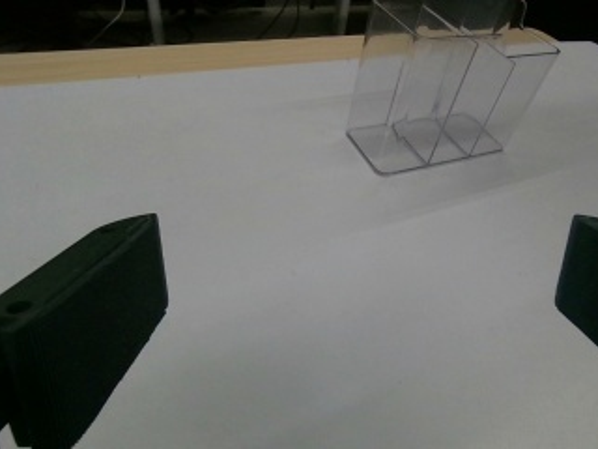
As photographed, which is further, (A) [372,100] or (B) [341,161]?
(B) [341,161]

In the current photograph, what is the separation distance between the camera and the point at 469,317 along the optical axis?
0.711ft

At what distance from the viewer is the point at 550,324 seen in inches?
8.53

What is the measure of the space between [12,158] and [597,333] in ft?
1.035

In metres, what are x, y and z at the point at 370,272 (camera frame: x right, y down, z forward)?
(0.042, 0.028, 0.232)

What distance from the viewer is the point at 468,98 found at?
0.265 m

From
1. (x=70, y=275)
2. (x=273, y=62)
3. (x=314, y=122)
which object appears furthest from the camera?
(x=273, y=62)

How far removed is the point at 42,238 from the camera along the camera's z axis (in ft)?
0.756

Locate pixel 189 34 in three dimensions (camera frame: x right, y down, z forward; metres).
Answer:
(-0.461, -0.806, 1.763)

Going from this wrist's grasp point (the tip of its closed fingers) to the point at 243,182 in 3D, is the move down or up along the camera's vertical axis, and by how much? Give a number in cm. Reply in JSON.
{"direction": "up", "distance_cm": 3.0}

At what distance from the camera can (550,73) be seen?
1.453 feet

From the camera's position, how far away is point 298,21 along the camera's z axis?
76.80 inches

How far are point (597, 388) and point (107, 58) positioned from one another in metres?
0.464

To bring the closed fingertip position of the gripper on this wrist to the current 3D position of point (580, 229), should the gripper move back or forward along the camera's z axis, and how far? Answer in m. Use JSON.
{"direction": "back", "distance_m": 0.029}

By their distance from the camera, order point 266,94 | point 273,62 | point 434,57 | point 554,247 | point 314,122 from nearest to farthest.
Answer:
point 434,57 → point 554,247 → point 314,122 → point 266,94 → point 273,62

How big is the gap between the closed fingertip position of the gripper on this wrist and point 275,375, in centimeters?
10.7

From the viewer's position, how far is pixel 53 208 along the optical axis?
24.5 cm

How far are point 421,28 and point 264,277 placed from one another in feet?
0.630

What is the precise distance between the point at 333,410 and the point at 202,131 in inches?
8.51

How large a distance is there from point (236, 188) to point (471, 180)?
6.86 inches

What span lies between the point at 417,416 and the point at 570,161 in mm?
273

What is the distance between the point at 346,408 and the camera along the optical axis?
7.08 inches

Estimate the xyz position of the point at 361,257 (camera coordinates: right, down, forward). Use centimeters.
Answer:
(3.7, 1.9, 23.9)

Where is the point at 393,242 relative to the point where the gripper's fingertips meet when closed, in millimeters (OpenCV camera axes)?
(39, 9, 139)

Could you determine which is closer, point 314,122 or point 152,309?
point 152,309

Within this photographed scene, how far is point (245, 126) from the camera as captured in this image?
31.8 centimetres
